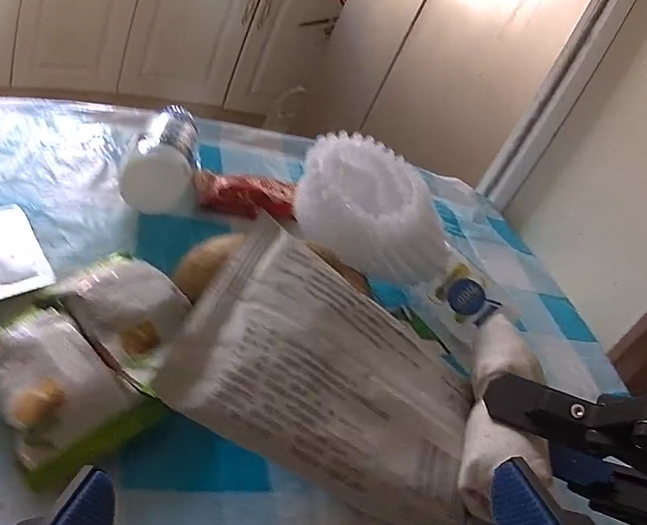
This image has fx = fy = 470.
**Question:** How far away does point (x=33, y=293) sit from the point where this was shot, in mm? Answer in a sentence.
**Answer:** The camera sees point (x=33, y=293) at a depth of 170 mm.

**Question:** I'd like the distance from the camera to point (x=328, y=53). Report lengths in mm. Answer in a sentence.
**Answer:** Relative to the camera, point (x=328, y=53) sits at a depth of 1269 mm.

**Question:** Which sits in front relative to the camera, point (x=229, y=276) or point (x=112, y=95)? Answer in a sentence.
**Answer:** Of point (x=229, y=276) and point (x=112, y=95), the shallower in depth is point (x=229, y=276).

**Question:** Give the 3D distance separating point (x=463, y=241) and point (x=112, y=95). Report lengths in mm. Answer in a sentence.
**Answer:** In the real scene, point (x=463, y=241) and point (x=112, y=95) are separated by 1530 mm, point to point.

